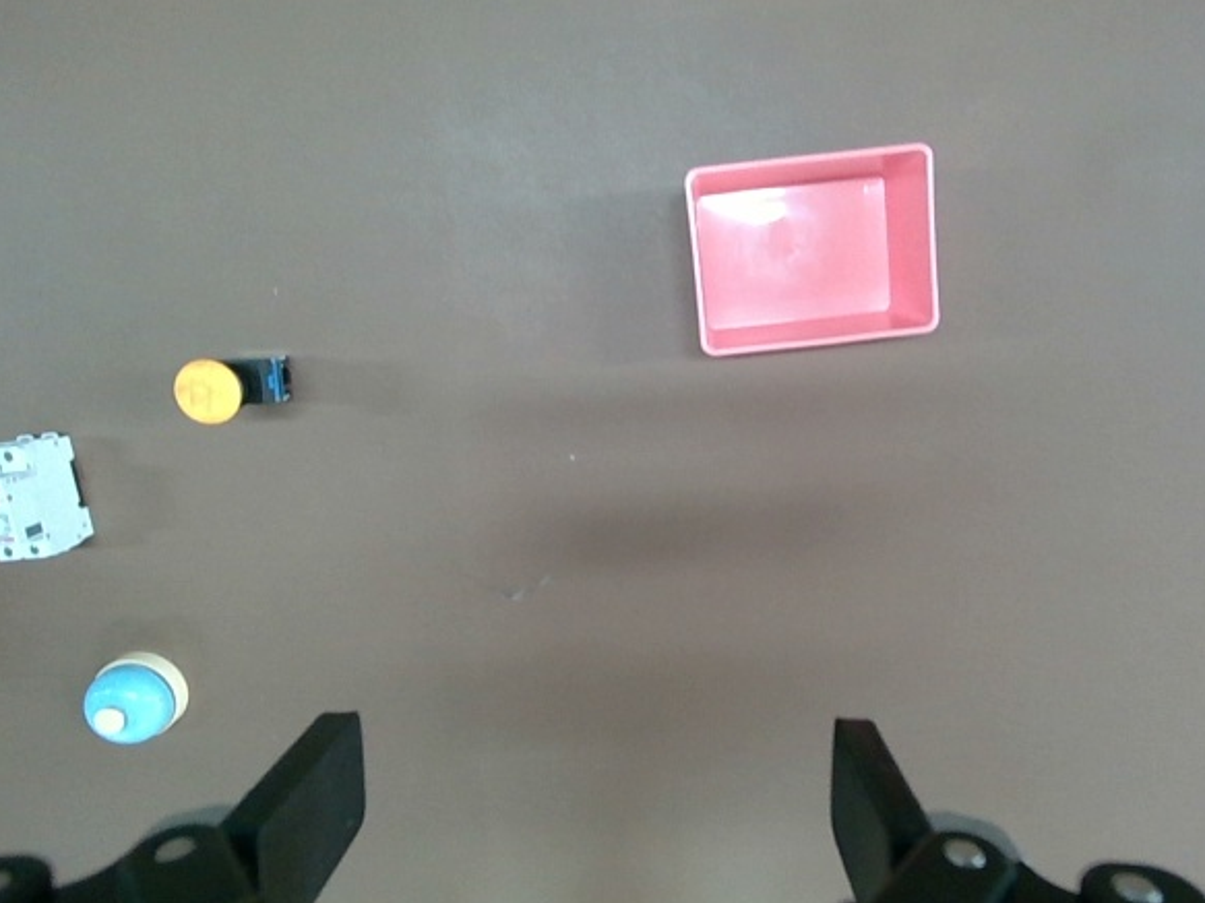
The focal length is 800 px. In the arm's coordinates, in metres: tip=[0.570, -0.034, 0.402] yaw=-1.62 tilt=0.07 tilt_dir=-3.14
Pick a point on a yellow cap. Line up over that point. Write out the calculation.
Yellow cap: at (209, 393)
Going straight down, the gripper lands at: (634, 425)
Gap right in the image ≈ -0.255 m
Gap up in the image ≈ 0.034 m
Image right, in the arm's axes = (cos(yaw), sin(yaw)) = (cos(-1.62), sin(-1.62)) = (-0.049, -0.999)
Image up, in the arm's axes = (-sin(yaw), cos(yaw)) = (0.999, -0.049)
Move = gap right × image right + gap up × image up = -0.255 × (-0.049, -0.999) + 0.034 × (0.999, -0.049) = (0.046, 0.253) m
New position = tip + move = (0.570, -0.034) + (0.046, 0.253) = (0.616, 0.219) m
Distance to move = √(0.046² + 0.253²) = 0.257 m
Lined up before the move (within 0.02 m)? 0.257 ≥ 0.02, so no
